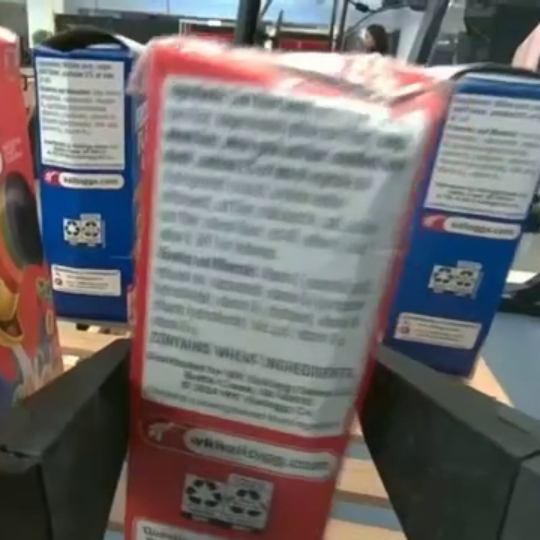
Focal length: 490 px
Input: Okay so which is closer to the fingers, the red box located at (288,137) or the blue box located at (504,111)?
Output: That would be the red box.
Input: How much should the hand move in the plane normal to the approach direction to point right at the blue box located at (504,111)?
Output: You'd move 9.1 cm right and 5.2 cm up.
